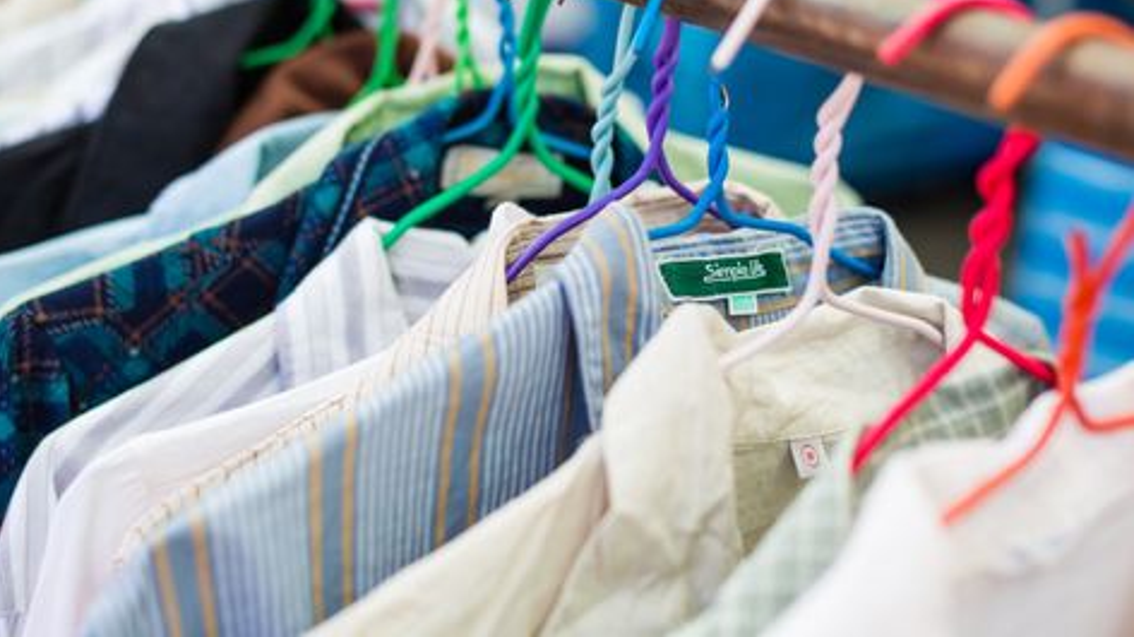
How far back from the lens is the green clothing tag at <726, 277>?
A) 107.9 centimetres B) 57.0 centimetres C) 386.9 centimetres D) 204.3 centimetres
A)

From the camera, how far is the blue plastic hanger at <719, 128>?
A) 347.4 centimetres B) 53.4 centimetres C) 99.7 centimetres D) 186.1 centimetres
C)

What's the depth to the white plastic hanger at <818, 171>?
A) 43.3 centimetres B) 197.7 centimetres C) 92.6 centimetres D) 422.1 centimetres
C)

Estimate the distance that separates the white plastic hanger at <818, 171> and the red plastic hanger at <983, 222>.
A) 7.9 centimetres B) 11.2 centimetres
A)

